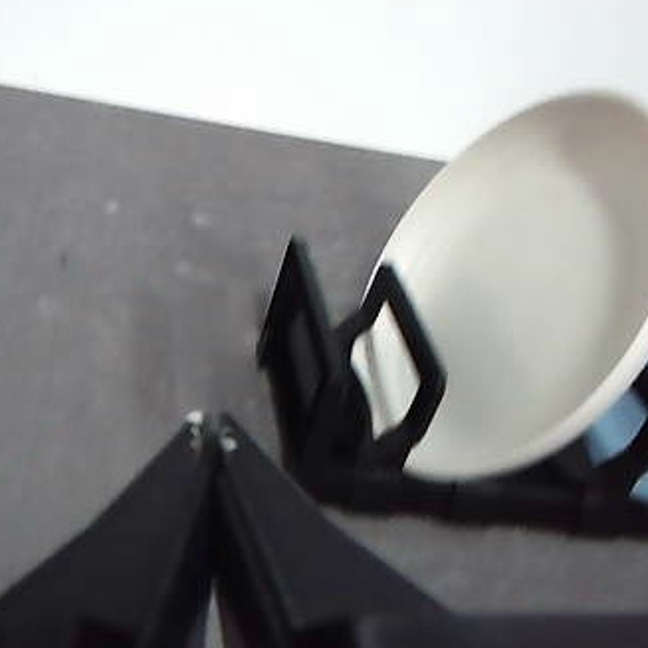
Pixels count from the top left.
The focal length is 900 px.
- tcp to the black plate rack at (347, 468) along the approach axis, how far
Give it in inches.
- About 9.7 inches
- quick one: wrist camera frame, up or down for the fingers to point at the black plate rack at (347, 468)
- Down
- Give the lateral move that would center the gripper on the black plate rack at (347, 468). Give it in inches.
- 2.5 inches to the right
